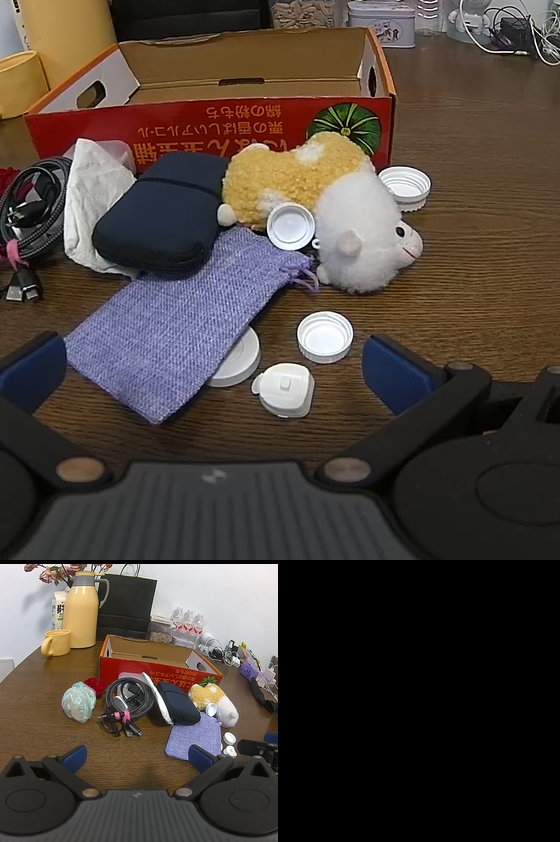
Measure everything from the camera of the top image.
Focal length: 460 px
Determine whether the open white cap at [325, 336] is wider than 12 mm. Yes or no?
yes
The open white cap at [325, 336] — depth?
around 233 mm
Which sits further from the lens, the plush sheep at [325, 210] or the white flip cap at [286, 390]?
the plush sheep
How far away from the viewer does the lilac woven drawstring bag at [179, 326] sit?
around 250 mm
